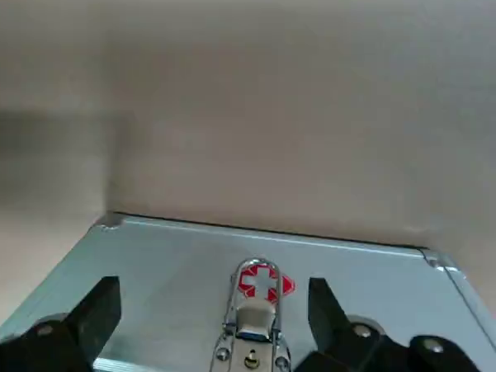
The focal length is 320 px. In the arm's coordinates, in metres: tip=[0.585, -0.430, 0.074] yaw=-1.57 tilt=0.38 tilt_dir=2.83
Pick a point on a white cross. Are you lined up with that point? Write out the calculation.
White cross: pixel (264, 282)
Going straight down, the gripper lands at: (235, 201)
Error right in the image ≈ 0.023 m
Error up in the image ≈ -0.014 m
Image right, in the arm's axes = (cos(yaw), sin(yaw)) = (cos(-1.57), sin(-1.57)) = (0.001, -1.000)
Image up, in the arm's axes = (-sin(yaw), cos(yaw)) = (1.000, 0.001)
Move = error right × image right + error up × image up = 0.023 × (0.001, -1.000) + (-0.014) × (1.000, 0.001) = (-0.014, -0.023) m
Goal = tip + move = (0.585, -0.430) + (-0.014, -0.023) = (0.571, -0.453) m
Distance to move = √((-0.014)² + (-0.023)²) = 0.027 m
Lined up (within 0.02 m)? 0.027 ≥ 0.02, so no
